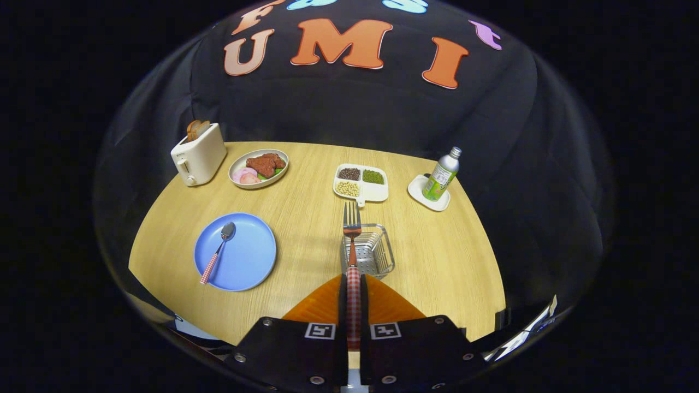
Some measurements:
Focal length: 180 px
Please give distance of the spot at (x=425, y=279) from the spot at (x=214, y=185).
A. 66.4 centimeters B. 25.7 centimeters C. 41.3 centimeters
A

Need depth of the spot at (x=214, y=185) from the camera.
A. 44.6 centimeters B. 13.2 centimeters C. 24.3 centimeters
A

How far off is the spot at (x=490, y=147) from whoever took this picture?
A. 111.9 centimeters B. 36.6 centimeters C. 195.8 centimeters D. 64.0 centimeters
D

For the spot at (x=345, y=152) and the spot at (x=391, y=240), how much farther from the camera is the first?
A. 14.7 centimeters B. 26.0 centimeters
B

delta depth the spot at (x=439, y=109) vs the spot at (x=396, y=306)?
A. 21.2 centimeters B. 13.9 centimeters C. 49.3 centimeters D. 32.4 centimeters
C

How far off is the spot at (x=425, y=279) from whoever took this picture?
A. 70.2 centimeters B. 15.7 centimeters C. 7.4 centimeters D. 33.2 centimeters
D

